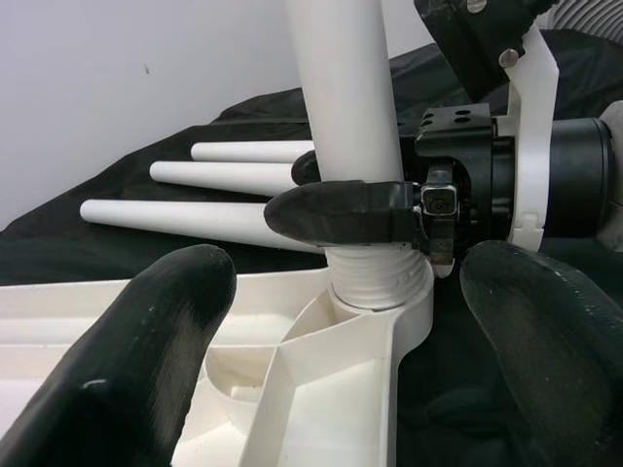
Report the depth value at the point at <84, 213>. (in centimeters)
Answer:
About 47 centimeters from the camera.
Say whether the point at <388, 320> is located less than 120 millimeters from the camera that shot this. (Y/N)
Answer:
N
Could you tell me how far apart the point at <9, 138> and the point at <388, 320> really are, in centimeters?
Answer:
They're about 54 centimeters apart.
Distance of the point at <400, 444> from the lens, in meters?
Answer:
Around 0.17 meters.
